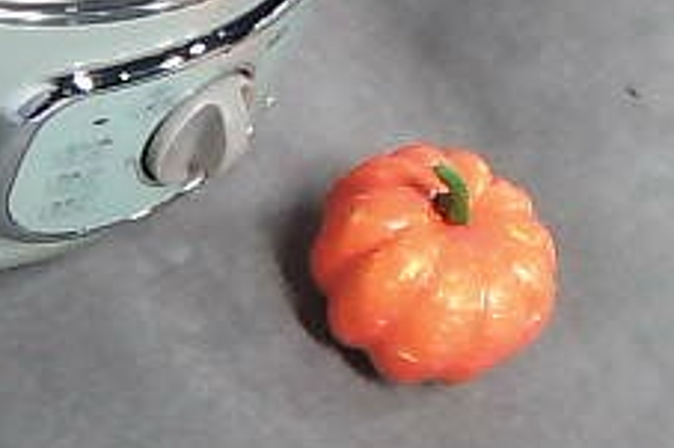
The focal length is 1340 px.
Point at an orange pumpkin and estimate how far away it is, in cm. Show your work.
Position in the image: (432, 262)
Opposite edges: (379, 158), (484, 368)
Apparent span = sqrt((484 - 379)^2 + (368 - 158)^2) = 235 px
True span ≈ 7.7 cm
Depth = focal length * true span / apparent span = 1340 * 7.7 / 235 = 43.9 cm
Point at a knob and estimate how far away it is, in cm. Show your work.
Position in the image: (200, 137)
Opposite edges: (149, 176), (251, 100)
Apparent span = sqrt((251 - 149)^2 + (176 - 100)^2) = 127 px
True span ≈ 3.6 cm
Depth = focal length * true span / apparent span = 1340 * 3.6 / 127 = 38.0 cm
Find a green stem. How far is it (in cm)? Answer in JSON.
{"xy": [452, 203], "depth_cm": 44.3}
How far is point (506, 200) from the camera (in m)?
0.462
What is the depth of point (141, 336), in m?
0.433
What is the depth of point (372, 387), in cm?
45.2
